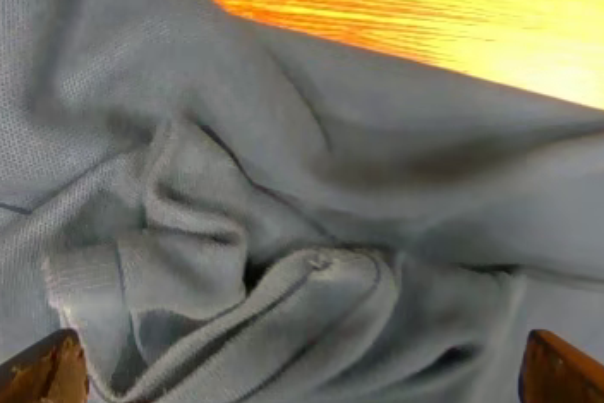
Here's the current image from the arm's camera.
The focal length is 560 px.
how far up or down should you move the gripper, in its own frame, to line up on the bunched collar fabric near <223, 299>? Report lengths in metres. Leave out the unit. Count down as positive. 0.061
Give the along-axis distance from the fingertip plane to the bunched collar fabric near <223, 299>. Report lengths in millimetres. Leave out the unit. 87
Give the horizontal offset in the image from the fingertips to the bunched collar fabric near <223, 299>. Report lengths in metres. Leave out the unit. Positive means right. -0.030
